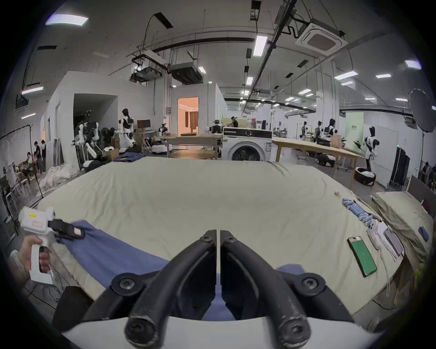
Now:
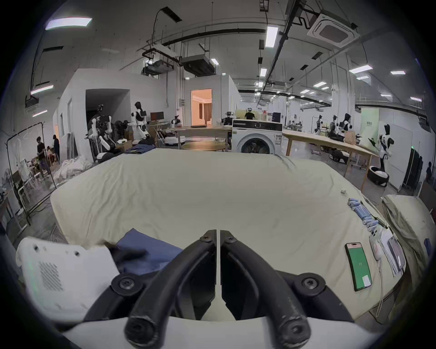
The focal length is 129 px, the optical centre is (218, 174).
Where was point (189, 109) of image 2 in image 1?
[176, 117]
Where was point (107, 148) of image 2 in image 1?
[94, 156]
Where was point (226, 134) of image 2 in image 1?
[216, 142]
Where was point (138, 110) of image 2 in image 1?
[125, 117]
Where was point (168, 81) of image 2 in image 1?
[156, 88]
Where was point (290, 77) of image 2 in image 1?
[275, 85]
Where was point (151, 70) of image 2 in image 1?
[140, 77]
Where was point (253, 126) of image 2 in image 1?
[243, 134]
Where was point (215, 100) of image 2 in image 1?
[201, 108]
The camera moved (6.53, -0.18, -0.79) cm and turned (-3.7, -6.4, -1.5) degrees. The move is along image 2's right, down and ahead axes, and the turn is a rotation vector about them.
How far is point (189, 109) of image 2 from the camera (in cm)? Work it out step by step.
Match in image 1: (176, 117)
Lens distortion: too large to triangulate
Estimated depth ≈ 607.5 cm
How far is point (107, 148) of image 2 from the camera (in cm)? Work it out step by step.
Match in image 1: (94, 156)
Lens distortion: too large to triangulate
Estimated depth ≈ 221.1 cm
